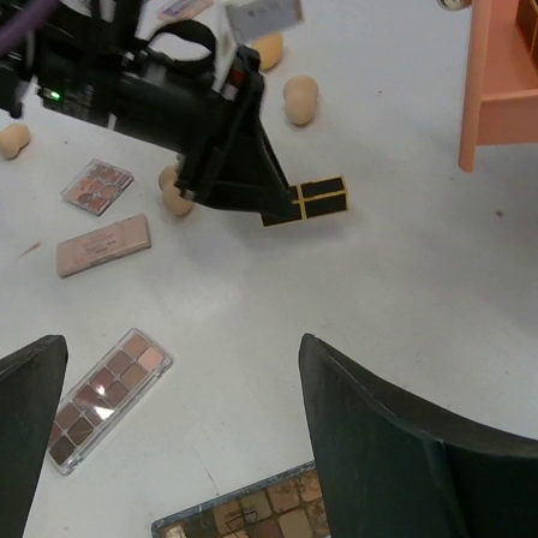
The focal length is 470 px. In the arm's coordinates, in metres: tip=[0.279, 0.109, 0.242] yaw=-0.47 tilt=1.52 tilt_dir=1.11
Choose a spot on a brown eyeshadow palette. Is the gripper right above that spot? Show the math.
Brown eyeshadow palette: at (243, 528)
Going straight down, the gripper lands at: (275, 503)
Offset right in the image ≈ -0.024 m
Offset up in the image ≈ -0.015 m
Image right, in the arm's axes = (cos(yaw), sin(yaw)) = (cos(-0.47), sin(-0.47)) = (0.892, -0.453)
Image up, in the arm's axes = (-sin(yaw), cos(yaw)) = (0.453, 0.892)
Move = offset right × image right + offset up × image up = -0.024 × (0.892, -0.453) + (-0.015) × (0.453, 0.892) = (-0.028, -0.003) m
Target = tip + move = (0.279, 0.109) + (-0.028, -0.003) = (0.251, 0.106) m
Length of the move = √((-0.028)² + (-0.003)²) = 0.028 m
Lined up (within 0.02 m)? 0.028 ≥ 0.02, so no
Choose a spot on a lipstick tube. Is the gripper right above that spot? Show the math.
Lipstick tube: at (314, 199)
Going straight down, the gripper lands at: (275, 503)
Offset right in the image ≈ 0.060 m
Offset up in the image ≈ 0.218 m
Image right, in the arm's axes = (cos(yaw), sin(yaw)) = (cos(-0.47), sin(-0.47)) = (0.892, -0.453)
Image up, in the arm's axes = (-sin(yaw), cos(yaw)) = (0.453, 0.892)
Move = offset right × image right + offset up × image up = 0.060 × (0.892, -0.453) + 0.218 × (0.453, 0.892) = (0.152, 0.167) m
Target = tip + move = (0.279, 0.109) + (0.152, 0.167) = (0.431, 0.276) m
Length of the move = √(0.152² + 0.167²) = 0.226 m
Lined up (within 0.02 m)? 0.226 ≥ 0.02, so no
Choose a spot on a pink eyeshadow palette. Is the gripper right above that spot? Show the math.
Pink eyeshadow palette: at (109, 398)
Going straight down, the gripper lands at: (275, 503)
Offset right in the image ≈ -0.136 m
Offset up in the image ≈ 0.093 m
Image right, in the arm's axes = (cos(yaw), sin(yaw)) = (cos(-0.47), sin(-0.47)) = (0.892, -0.453)
Image up, in the arm's axes = (-sin(yaw), cos(yaw)) = (0.453, 0.892)
Move = offset right × image right + offset up × image up = -0.136 × (0.892, -0.453) + 0.093 × (0.453, 0.892) = (-0.079, 0.145) m
Target = tip + move = (0.279, 0.109) + (-0.079, 0.145) = (0.200, 0.254) m
Length of the move = √((-0.079)² + 0.145²) = 0.165 m
Lined up (within 0.02 m)? 0.165 ≥ 0.02, so no
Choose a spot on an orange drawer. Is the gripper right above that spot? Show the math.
Orange drawer: at (514, 96)
Going straight down, the gripper lands at: (275, 503)
Offset right in the image ≈ 0.141 m
Offset up in the image ≈ 0.114 m
Image right, in the arm's axes = (cos(yaw), sin(yaw)) = (cos(-0.47), sin(-0.47)) = (0.892, -0.453)
Image up, in the arm's axes = (-sin(yaw), cos(yaw)) = (0.453, 0.892)
Move = offset right × image right + offset up × image up = 0.141 × (0.892, -0.453) + 0.114 × (0.453, 0.892) = (0.177, 0.038) m
Target = tip + move = (0.279, 0.109) + (0.177, 0.038) = (0.456, 0.147) m
Length of the move = √(0.177² + 0.038²) = 0.181 m
Lined up (within 0.02 m)? 0.181 ≥ 0.02, so no
